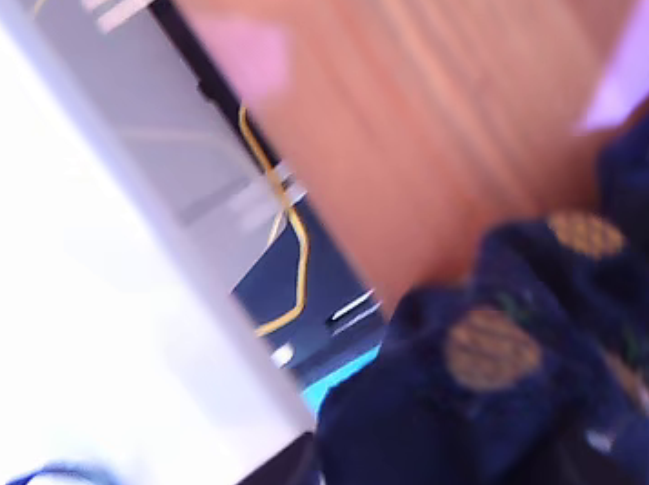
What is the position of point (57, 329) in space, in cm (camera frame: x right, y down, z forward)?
(-7.3, 2.4, 23.8)

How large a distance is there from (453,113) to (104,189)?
0.096 meters

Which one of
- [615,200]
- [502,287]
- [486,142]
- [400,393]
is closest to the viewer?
[400,393]

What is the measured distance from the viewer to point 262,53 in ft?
0.751

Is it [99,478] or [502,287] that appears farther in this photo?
[99,478]

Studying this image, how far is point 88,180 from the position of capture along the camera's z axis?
23.0 centimetres

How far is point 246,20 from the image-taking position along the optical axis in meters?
0.228

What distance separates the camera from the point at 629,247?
17.1 cm

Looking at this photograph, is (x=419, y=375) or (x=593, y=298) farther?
(x=593, y=298)

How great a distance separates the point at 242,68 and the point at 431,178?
0.059 meters

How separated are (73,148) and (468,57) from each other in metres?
0.107

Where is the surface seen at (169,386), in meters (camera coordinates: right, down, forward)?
(-0.042, 0.040, 0.233)

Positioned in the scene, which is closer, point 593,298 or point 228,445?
point 593,298

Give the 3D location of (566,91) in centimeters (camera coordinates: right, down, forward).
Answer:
(6.4, -4.0, 21.5)

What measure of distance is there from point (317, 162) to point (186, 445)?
0.287 ft

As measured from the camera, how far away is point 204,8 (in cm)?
23.0

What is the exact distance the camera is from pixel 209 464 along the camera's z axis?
234 mm

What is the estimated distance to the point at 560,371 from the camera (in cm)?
13.0

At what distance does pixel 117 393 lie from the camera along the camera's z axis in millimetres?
236

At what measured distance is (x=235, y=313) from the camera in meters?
0.234

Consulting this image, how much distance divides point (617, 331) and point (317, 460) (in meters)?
0.064

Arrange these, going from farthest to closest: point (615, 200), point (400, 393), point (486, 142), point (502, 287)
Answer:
point (486, 142) → point (615, 200) → point (502, 287) → point (400, 393)

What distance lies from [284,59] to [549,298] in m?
0.114
